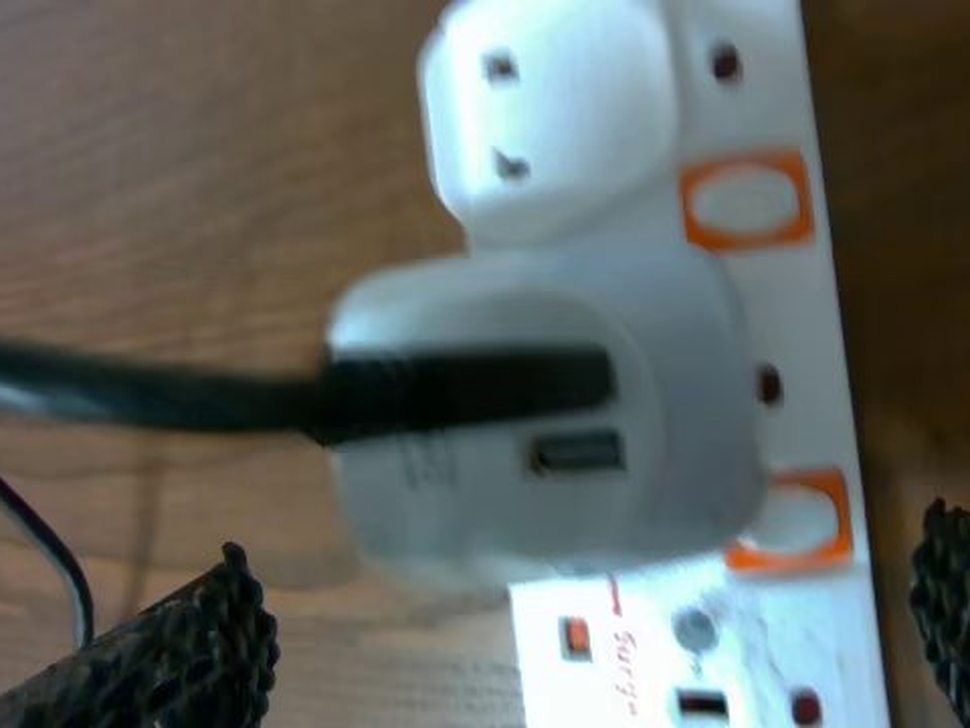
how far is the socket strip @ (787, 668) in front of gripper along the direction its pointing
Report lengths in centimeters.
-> 0.8 cm.
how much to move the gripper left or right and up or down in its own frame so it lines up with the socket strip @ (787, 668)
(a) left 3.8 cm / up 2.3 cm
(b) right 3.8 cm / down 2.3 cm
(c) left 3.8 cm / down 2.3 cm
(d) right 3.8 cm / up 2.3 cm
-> b
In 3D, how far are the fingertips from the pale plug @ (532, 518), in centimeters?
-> 1.6 cm.
